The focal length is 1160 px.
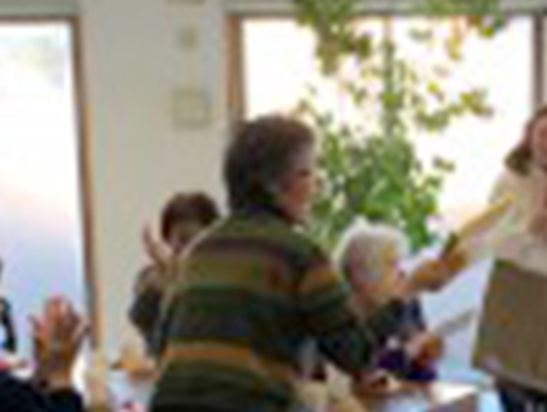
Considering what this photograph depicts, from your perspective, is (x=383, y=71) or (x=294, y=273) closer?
(x=294, y=273)

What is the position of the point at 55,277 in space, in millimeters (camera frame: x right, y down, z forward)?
(-1121, 372, 6039)

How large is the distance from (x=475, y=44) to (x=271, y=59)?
3.32 feet

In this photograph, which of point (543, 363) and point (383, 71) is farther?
point (383, 71)

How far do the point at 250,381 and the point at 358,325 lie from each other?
0.70 ft

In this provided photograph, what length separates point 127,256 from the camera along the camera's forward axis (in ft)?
19.3

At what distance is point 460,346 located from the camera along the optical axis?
5.60 metres

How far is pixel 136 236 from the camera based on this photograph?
5.90 m

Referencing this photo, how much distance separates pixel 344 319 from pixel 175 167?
389cm

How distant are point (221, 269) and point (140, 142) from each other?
3.86 metres

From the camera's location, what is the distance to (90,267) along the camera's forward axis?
5.93m

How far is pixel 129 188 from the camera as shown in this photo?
582cm

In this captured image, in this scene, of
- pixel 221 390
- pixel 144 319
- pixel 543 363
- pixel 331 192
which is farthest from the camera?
pixel 331 192

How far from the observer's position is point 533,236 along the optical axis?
160 inches

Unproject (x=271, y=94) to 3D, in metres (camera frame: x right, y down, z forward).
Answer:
(-0.01, -0.55, 5.84)

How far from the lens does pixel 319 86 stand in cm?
565

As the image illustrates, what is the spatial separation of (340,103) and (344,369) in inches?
134

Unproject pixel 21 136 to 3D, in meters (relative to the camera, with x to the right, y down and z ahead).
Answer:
(-1.26, -0.34, 5.96)

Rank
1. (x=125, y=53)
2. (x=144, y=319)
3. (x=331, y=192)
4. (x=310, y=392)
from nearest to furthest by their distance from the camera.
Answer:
1. (x=310, y=392)
2. (x=144, y=319)
3. (x=331, y=192)
4. (x=125, y=53)

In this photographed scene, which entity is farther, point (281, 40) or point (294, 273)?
point (281, 40)

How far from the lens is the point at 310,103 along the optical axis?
203 inches

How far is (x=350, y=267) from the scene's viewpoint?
3.02 m

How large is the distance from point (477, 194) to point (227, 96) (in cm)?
133
